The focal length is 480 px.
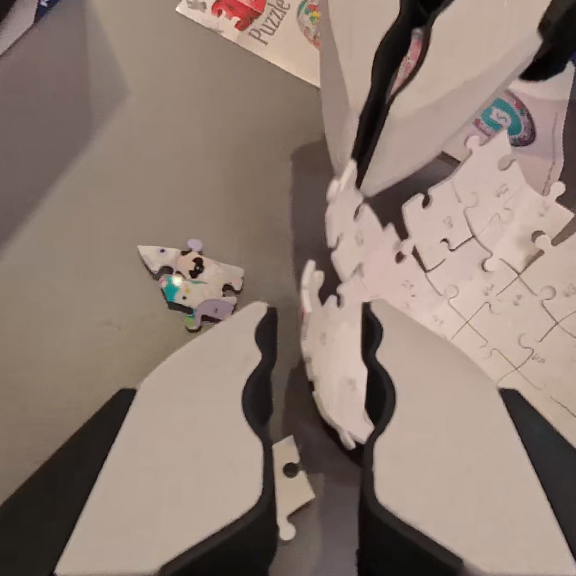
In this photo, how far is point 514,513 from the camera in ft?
0.21

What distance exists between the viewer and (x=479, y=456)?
0.07 m

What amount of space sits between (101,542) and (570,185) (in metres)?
0.29

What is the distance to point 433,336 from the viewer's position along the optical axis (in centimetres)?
10.7

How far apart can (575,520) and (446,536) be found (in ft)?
0.06

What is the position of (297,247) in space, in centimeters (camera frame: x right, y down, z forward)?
(0.6, -1.5, 20.8)

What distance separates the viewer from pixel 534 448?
7.4 cm

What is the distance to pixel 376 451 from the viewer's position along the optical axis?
7.6 centimetres

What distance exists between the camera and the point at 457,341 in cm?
19.2

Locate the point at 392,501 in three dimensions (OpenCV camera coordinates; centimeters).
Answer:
(1.6, 3.2, 6.7)

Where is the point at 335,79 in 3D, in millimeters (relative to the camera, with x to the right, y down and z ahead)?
(15, -55, 137)

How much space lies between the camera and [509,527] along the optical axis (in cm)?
6.1

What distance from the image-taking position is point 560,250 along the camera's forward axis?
179 mm

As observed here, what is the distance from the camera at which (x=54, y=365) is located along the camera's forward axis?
16.8 centimetres
